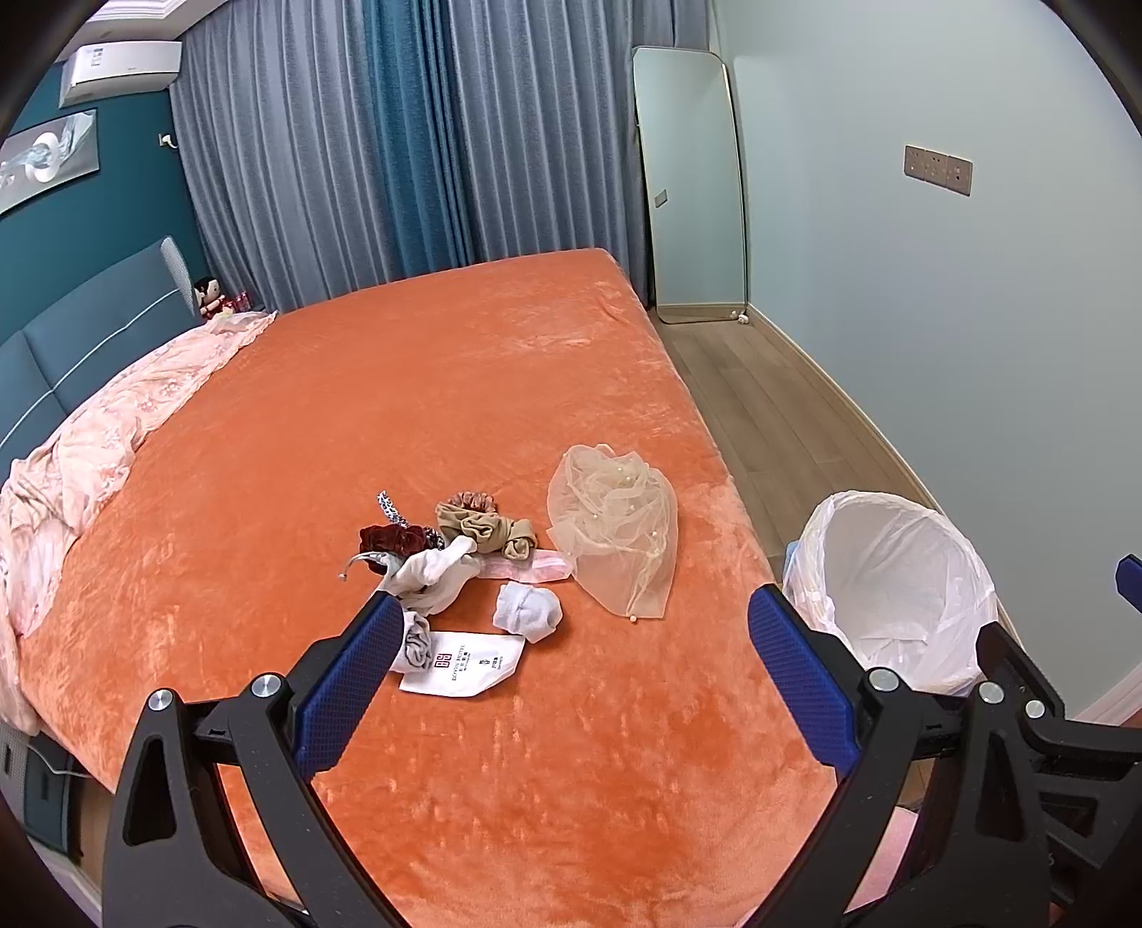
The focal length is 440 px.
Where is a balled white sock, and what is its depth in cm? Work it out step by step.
Pixel: (529, 607)
Edge pixels: (495, 605), (560, 621)
Size in pixels = √((560 - 495)² + (621 - 605)²) = 67 px
Physical size ≈ 5.8 cm
Depth = focal length × physical size / size in pixels = 440 × 5.8 / 67 = 38.1 cm
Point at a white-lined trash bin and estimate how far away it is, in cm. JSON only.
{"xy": [893, 572], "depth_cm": 44.7}
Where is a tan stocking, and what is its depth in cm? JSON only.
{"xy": [486, 529], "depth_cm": 43.8}
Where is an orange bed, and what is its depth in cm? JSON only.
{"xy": [429, 400], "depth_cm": 74.4}
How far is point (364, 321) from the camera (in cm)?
118.5
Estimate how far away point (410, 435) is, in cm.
67.0
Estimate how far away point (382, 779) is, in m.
0.28
